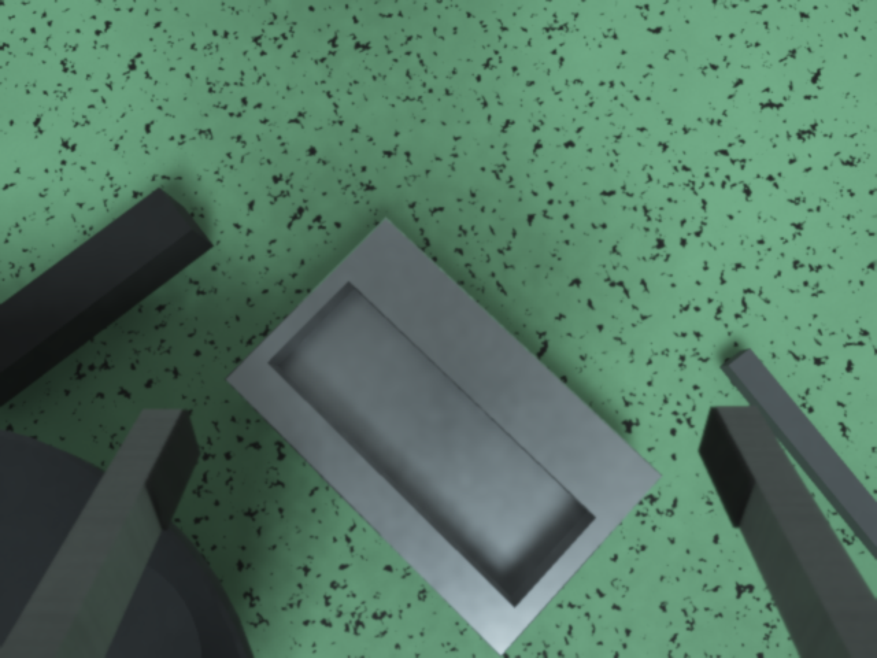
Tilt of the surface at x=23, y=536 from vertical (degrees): 34
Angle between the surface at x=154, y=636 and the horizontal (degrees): 0
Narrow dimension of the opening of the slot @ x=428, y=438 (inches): 1.2
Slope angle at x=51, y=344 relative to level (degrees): 89
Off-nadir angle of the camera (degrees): 8
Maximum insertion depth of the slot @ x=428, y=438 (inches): 0.4
